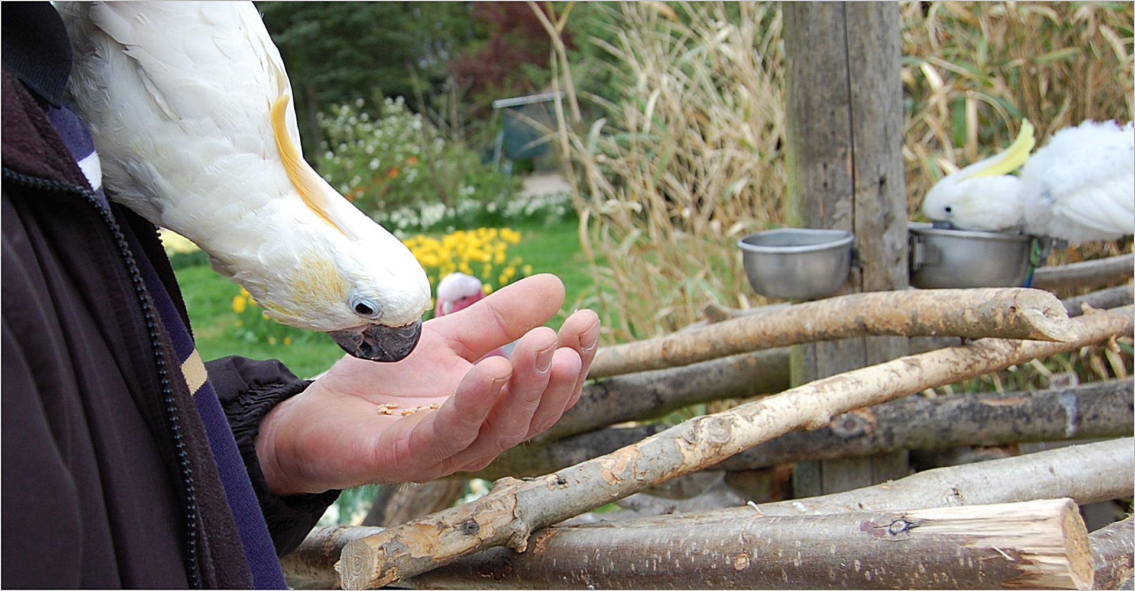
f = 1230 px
(1) Please estimate the real-world length of the stainless steel feeding bowl at x=967, y=258, taking its longest visible dimension. Answer in feet.
Solution: 0.5
